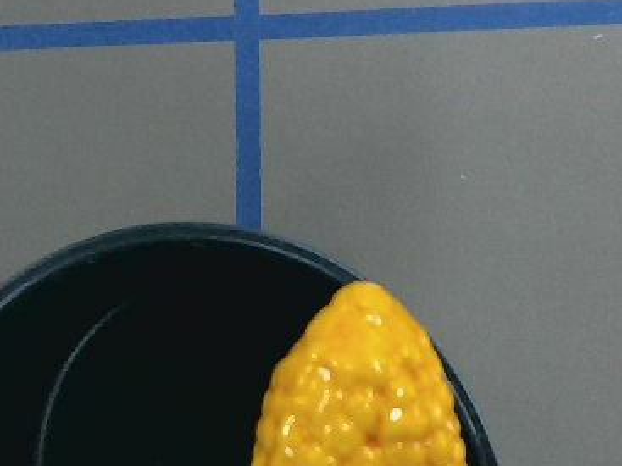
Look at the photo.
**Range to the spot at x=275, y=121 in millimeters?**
305 mm

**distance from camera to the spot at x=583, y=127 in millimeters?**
299 mm

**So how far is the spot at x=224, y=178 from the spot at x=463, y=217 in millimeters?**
93 mm

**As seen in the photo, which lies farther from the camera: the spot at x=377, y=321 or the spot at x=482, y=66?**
the spot at x=482, y=66

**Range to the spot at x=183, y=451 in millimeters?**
296 mm

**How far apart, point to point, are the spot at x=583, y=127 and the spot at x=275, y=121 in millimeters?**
117 mm

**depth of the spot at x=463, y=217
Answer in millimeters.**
299 mm

